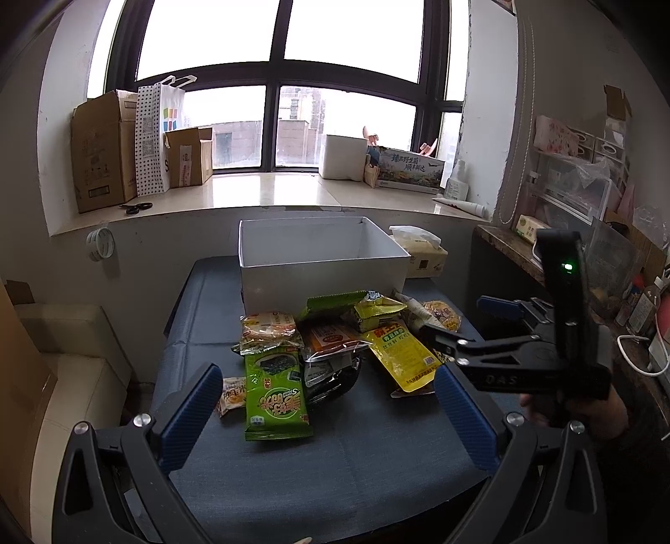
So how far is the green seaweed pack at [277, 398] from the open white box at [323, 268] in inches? 8.1
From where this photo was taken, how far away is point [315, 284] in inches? 16.2
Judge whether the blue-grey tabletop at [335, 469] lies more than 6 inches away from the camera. yep
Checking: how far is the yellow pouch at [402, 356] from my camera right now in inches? 13.9
